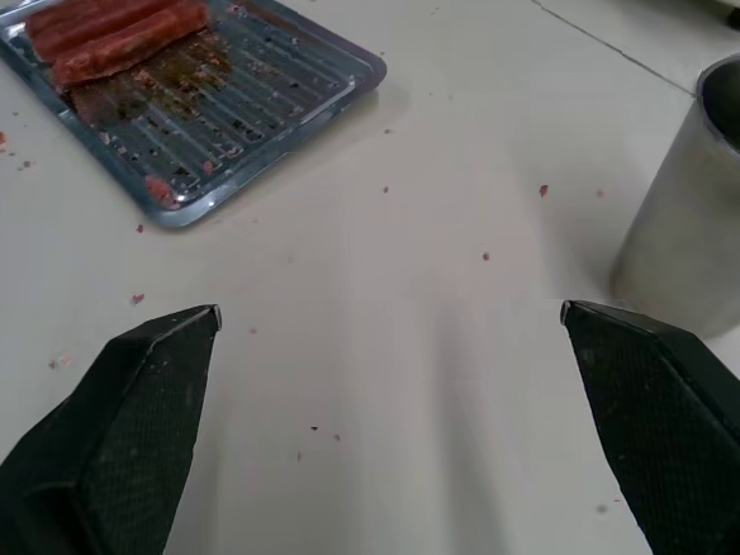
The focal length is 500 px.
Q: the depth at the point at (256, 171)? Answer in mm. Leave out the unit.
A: 232
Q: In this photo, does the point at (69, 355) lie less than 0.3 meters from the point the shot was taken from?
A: yes
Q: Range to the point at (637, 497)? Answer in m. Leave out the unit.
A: 0.076
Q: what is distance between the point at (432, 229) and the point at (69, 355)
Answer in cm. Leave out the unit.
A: 15.6
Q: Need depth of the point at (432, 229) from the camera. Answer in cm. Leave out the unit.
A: 22.3
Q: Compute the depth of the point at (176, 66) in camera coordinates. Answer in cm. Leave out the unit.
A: 28.8
